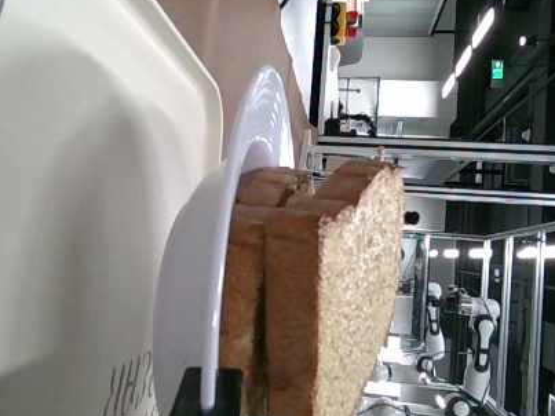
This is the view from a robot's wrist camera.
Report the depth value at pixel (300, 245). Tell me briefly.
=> Depth: 6.8 inches.
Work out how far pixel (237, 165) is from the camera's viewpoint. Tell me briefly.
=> 7.0 inches.
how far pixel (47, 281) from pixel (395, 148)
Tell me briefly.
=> roughly 48.5 inches
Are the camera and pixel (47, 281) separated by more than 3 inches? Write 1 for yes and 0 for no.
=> 1
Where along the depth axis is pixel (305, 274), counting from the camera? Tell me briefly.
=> 6.9 inches or so.
